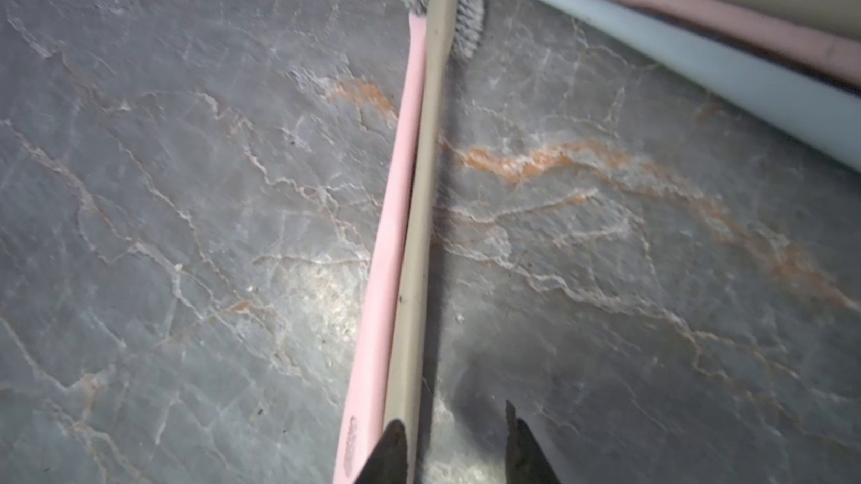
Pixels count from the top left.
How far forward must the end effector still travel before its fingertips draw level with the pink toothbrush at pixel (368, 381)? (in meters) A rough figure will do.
Approximately 0.02 m.
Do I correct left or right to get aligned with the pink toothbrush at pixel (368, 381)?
Left.
